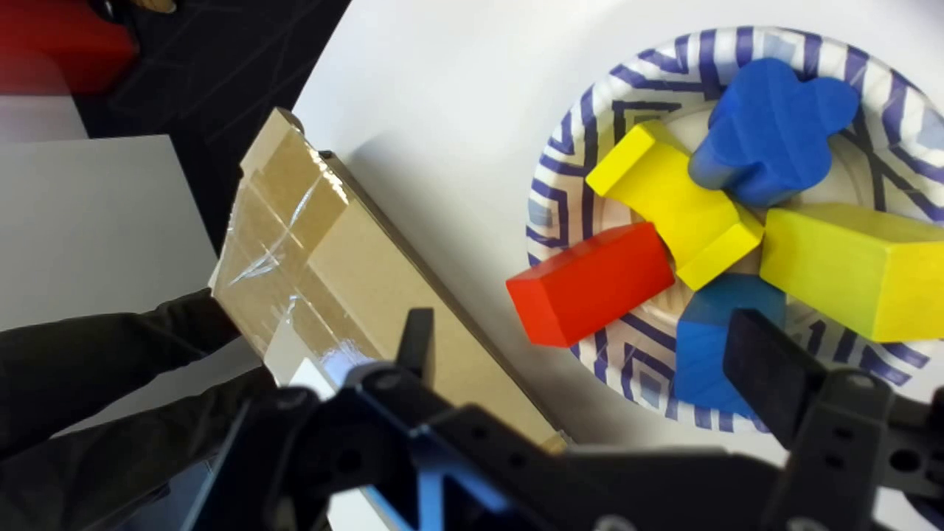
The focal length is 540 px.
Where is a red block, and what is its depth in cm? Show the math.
Position in the image: (591, 282)
Opposite edges: (521, 321), (664, 248)
Size in pixels = sqrt((664 - 521)^2 + (321 - 248)^2) = 161 px
True size: about 6.3 cm
Distance from the camera = focal length * true size / size in pixels = 540 * 6.3 / 161 = 21.1 cm
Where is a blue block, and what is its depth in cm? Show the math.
Position in the image: (762, 157)
Opposite edges: (742, 202), (798, 81)
Size in pixels = sqrt((798 - 742)^2 + (202 - 81)^2) = 133 px
True size: about 4.3 cm
Distance from the camera = focal length * true size / size in pixels = 540 * 4.3 / 133 = 17.5 cm
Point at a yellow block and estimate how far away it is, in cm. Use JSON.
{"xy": [853, 257], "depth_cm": 15.6}
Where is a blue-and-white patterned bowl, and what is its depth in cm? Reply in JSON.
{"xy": [667, 83], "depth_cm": 19.2}
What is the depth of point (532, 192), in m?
0.22
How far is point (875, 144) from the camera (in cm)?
17.2
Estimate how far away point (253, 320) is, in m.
0.33
